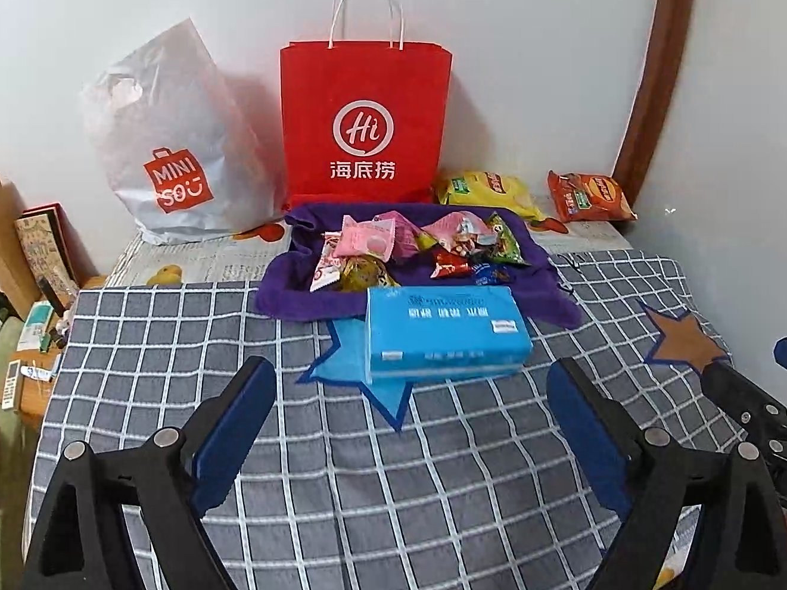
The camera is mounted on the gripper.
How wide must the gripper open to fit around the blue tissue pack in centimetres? 9.3 cm
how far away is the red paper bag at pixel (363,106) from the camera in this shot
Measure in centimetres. 46.6 cm
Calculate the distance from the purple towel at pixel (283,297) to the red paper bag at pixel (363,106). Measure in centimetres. 27.4 cm
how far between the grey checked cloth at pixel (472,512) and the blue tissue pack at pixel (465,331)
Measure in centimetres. 16.6 cm
